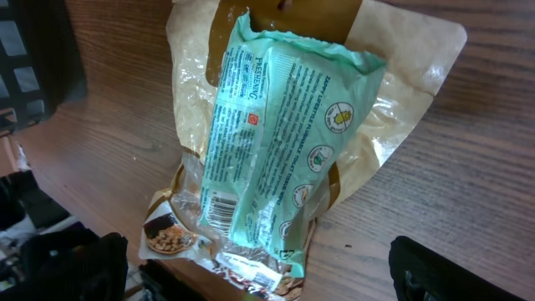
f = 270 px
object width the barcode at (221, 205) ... 13 mm.
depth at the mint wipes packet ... 114 mm.
